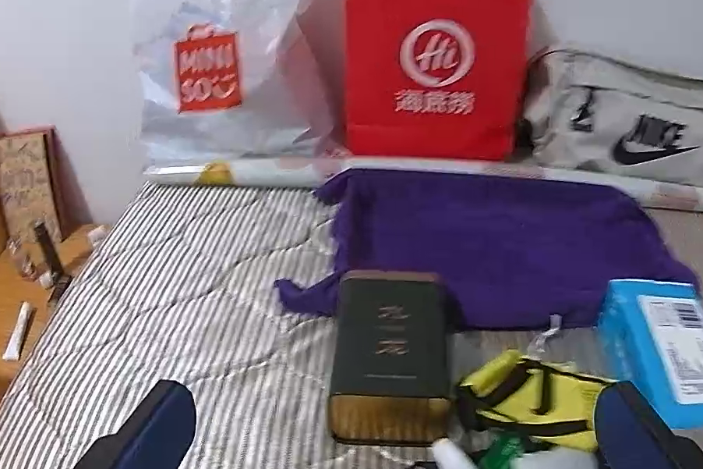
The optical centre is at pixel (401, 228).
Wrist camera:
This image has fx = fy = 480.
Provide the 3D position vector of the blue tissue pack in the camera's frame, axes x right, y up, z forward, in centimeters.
[21.6, -8.2, 31.7]
